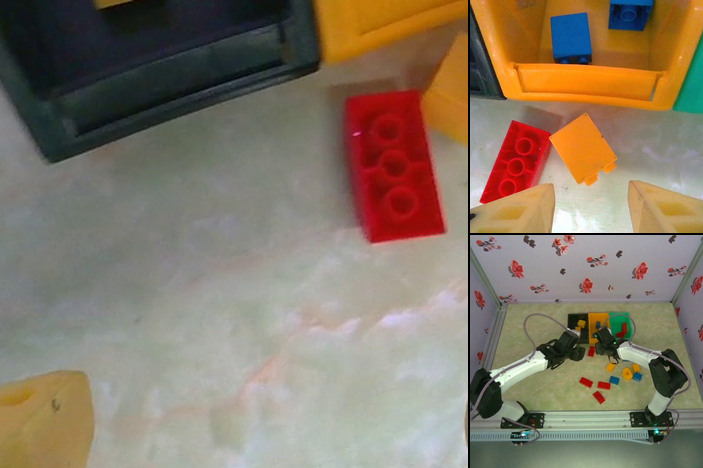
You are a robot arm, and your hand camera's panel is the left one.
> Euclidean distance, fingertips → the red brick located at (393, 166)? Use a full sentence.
The red brick located at (393, 166) lies roughly 6.1 inches from the fingertips.
